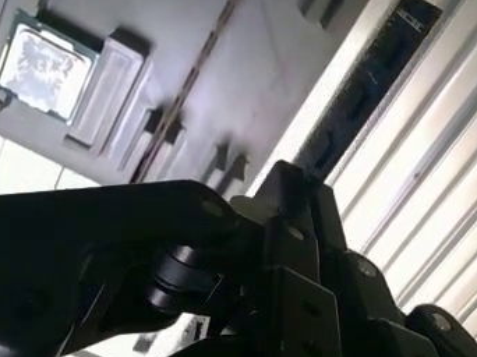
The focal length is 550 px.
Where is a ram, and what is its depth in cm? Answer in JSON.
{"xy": [368, 92], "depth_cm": 13.7}
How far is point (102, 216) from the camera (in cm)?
9.2
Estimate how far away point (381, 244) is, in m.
0.31
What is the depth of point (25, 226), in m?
0.08
